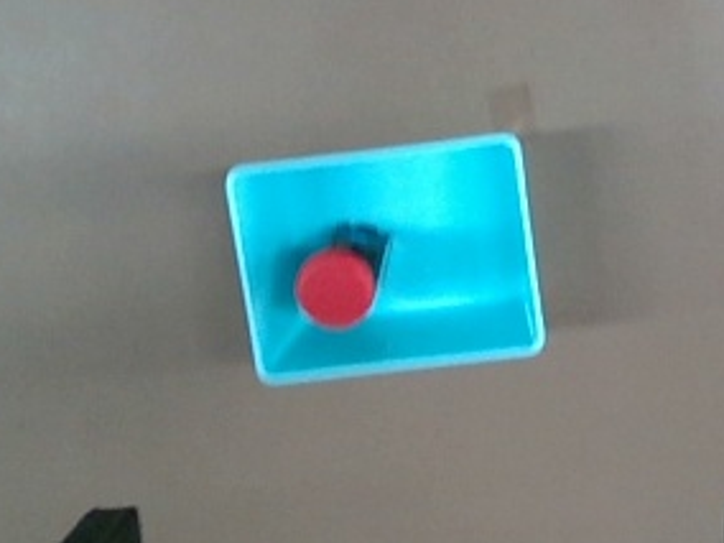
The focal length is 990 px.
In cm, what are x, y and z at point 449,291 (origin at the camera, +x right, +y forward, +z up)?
(5.1, 56.3, -1.1)

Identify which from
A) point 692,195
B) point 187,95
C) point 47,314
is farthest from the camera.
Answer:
point 47,314

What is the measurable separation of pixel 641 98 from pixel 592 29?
46 millimetres

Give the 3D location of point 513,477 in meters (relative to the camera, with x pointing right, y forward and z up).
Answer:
(0.089, 0.585, -0.119)

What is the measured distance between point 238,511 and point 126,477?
0.227ft

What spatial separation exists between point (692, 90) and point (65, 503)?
44.0cm

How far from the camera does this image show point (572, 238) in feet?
1.784

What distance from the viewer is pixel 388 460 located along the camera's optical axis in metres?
0.595

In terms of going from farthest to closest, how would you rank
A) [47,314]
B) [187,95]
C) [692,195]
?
[47,314] > [187,95] > [692,195]

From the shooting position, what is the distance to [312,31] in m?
0.539

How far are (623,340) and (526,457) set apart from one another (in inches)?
3.53

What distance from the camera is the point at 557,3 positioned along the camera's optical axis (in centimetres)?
51.3

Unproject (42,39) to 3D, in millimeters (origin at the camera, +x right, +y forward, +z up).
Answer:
(-176, 566, 130)

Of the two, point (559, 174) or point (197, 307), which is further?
point (197, 307)

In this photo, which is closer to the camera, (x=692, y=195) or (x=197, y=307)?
(x=692, y=195)

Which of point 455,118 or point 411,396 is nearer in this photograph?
point 455,118

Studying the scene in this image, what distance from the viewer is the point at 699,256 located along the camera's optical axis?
53.4cm

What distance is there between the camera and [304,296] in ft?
1.624

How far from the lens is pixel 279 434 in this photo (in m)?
0.603

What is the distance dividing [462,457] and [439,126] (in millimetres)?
194

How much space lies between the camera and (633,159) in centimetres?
52.7

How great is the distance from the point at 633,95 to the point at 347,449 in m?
0.263

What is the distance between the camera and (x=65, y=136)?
0.578m
